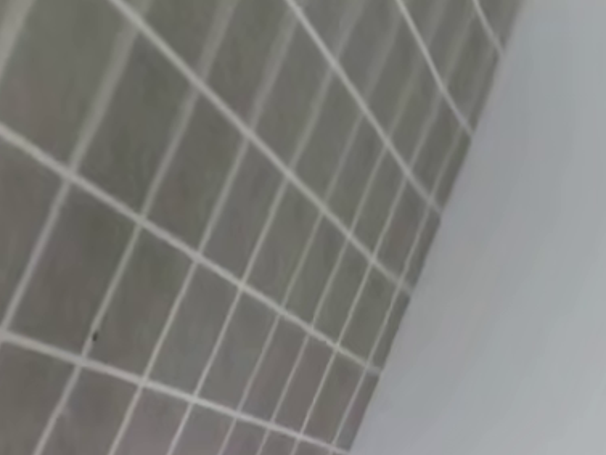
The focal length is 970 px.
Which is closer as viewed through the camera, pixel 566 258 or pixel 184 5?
pixel 184 5

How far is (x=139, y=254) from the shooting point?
1.292ft

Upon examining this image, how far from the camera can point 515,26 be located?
580mm

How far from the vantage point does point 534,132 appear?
0.564 m

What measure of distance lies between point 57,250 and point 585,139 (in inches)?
12.32

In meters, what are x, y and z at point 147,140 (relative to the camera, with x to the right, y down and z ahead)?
(-0.057, -0.031, 0.365)

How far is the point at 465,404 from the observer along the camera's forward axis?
56.5 cm

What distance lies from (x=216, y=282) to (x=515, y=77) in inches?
9.29

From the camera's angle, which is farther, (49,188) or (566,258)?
(566,258)

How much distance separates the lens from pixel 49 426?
1.281 feet

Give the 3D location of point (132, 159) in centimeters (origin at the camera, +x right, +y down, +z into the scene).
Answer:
(-6.2, -2.4, 36.3)

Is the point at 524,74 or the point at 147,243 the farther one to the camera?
the point at 524,74

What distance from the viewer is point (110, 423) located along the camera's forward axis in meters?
0.423

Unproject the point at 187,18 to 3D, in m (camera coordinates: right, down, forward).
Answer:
(-0.041, -0.074, 0.360)

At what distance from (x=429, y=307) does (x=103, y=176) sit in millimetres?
281

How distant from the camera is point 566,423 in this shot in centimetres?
52.8

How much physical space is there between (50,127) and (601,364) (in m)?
0.333

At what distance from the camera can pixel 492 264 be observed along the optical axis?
1.858ft

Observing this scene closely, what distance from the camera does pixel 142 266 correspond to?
1.311ft

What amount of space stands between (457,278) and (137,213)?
252 millimetres

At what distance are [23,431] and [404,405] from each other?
265 millimetres
